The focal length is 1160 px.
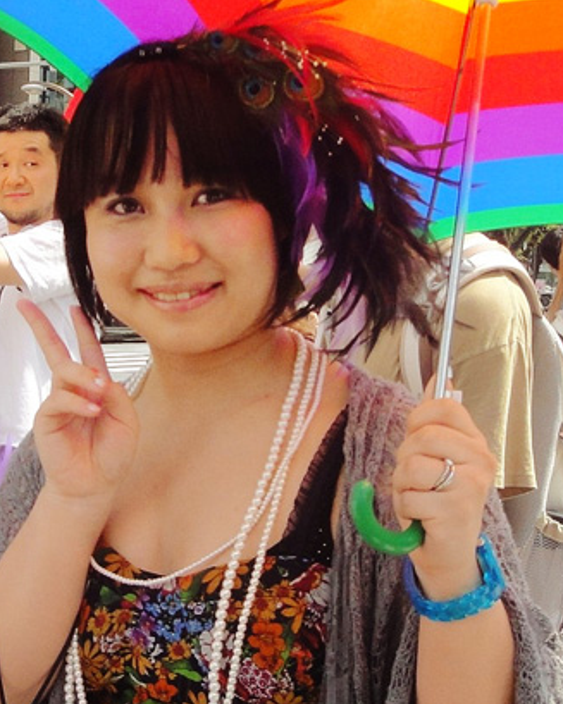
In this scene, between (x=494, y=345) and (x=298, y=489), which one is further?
(x=494, y=345)

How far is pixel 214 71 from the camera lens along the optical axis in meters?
1.36

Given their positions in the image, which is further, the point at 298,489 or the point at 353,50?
the point at 353,50

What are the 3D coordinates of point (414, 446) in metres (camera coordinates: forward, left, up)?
(1.12, -0.13, -0.09)

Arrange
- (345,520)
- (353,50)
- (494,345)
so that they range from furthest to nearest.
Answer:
(494,345)
(353,50)
(345,520)

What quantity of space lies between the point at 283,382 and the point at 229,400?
7 centimetres

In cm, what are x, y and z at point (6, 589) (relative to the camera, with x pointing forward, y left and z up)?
(134, 32, -28)

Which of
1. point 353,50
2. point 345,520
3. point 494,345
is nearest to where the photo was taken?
point 345,520

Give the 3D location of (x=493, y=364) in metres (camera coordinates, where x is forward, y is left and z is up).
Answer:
(2.21, -0.40, -0.02)

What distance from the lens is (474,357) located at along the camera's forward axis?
2.21 meters

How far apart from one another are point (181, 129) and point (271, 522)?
0.46 metres

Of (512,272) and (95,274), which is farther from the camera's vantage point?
(512,272)

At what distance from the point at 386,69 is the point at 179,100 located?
0.50 metres

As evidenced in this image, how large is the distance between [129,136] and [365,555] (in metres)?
0.55

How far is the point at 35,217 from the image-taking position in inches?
156

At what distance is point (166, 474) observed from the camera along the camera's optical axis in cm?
144

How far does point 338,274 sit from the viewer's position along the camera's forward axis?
145cm

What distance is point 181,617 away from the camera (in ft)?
4.27

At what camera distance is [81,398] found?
1349mm

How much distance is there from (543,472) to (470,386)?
279 millimetres

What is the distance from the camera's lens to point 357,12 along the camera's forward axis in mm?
1745

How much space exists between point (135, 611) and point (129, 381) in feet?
1.30

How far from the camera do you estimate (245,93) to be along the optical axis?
4.37 ft
